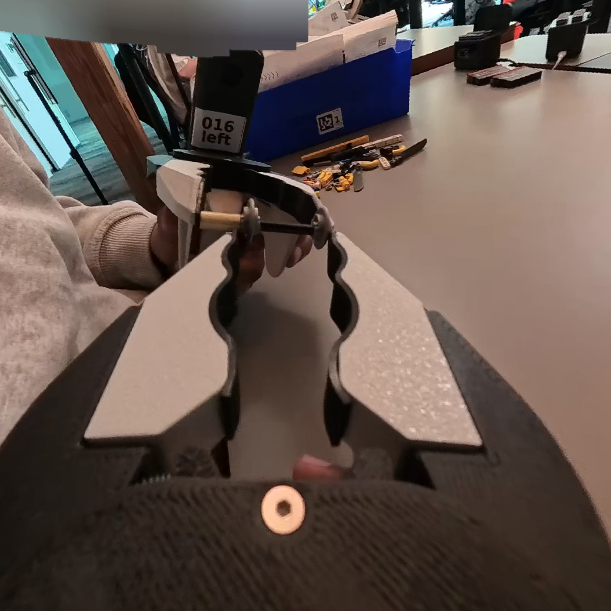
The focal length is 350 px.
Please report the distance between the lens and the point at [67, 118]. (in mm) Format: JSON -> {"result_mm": 4338}
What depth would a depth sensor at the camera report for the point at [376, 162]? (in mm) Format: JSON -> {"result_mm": 429}
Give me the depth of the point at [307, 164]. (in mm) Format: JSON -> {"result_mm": 490}
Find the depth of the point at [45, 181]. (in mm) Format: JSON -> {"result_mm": 297}
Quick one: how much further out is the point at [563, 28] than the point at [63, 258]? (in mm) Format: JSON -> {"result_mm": 290}
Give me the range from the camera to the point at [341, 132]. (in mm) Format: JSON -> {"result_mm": 545}
